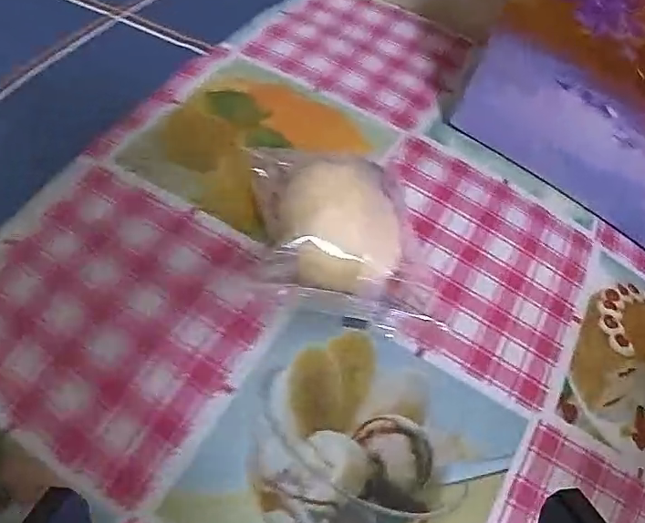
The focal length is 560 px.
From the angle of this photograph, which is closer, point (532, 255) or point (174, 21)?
point (532, 255)

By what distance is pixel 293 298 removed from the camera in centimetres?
24.0

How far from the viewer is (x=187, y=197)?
0.27m

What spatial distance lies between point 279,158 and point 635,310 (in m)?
0.21

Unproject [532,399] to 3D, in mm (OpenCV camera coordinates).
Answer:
(96, 61, 237)

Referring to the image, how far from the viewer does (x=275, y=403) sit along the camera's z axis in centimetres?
21.8

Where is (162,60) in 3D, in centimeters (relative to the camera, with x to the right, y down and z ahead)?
(-10.0, -13.1, 33.2)

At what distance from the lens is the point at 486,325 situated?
0.26 metres

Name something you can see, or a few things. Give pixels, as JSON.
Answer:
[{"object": "clear wrapper", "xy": [337, 230]}]

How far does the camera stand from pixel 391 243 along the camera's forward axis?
23.6cm

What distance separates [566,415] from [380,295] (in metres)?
0.10

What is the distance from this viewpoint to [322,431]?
214 millimetres

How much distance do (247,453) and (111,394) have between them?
6.0cm

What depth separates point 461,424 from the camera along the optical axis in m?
0.23

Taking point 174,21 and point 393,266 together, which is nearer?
point 393,266

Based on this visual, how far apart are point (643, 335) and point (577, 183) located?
98mm

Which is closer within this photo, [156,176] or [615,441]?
[615,441]

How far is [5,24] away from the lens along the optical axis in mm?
345
